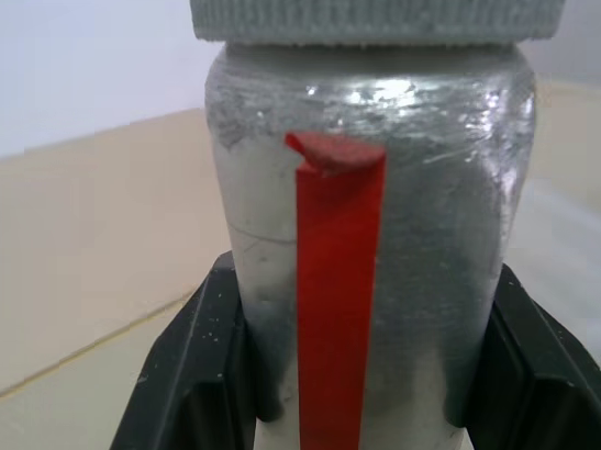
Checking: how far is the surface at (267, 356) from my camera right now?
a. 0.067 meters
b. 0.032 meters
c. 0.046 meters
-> a
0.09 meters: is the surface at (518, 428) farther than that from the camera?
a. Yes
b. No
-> b
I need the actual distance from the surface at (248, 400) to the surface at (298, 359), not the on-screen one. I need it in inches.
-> 0.5 inches
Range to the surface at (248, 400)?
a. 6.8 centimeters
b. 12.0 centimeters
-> a
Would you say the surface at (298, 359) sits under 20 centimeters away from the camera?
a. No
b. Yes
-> b
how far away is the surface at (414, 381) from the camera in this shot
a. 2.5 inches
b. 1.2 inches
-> a
